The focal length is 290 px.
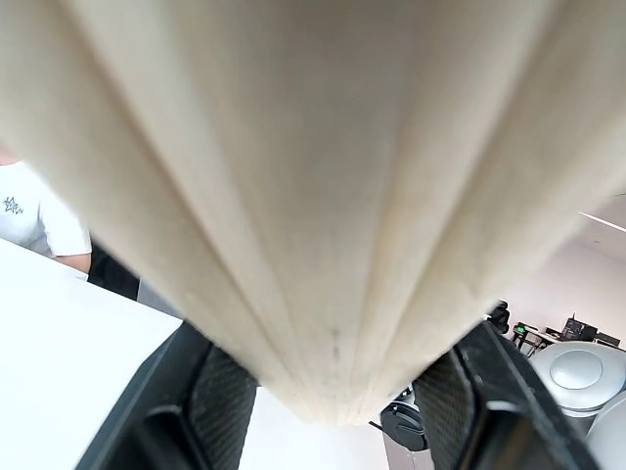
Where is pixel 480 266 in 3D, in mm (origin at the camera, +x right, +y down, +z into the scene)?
(32, 3, 61)

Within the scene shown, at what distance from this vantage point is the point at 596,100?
0.140ft

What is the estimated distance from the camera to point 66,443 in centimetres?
32.7

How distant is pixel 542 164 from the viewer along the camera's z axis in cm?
4.3

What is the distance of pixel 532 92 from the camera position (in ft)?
0.137

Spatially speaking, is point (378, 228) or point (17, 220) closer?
point (378, 228)

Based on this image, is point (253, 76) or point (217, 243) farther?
point (217, 243)

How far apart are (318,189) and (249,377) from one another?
0.048 meters

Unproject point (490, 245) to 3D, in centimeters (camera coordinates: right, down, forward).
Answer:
(3.2, -0.2, 5.6)

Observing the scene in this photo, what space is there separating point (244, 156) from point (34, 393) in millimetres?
515

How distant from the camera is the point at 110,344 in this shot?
52.0 cm

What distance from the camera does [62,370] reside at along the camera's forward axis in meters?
0.423

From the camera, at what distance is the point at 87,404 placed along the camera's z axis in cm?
38.6

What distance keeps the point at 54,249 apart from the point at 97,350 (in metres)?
0.579

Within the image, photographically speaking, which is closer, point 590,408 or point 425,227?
point 425,227

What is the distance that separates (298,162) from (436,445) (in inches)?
2.75

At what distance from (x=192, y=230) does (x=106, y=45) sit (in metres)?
0.035

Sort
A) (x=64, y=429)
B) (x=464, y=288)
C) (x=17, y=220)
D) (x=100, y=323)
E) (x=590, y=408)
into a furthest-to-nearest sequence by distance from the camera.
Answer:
(x=17, y=220), (x=100, y=323), (x=64, y=429), (x=590, y=408), (x=464, y=288)

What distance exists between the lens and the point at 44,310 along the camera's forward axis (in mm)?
537

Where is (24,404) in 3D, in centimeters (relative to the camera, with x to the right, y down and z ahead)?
(-35.8, 18.1, 34.9)

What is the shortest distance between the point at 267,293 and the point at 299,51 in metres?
0.042

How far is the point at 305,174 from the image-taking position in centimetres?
6.4

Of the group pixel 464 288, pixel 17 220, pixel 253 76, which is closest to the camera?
pixel 253 76
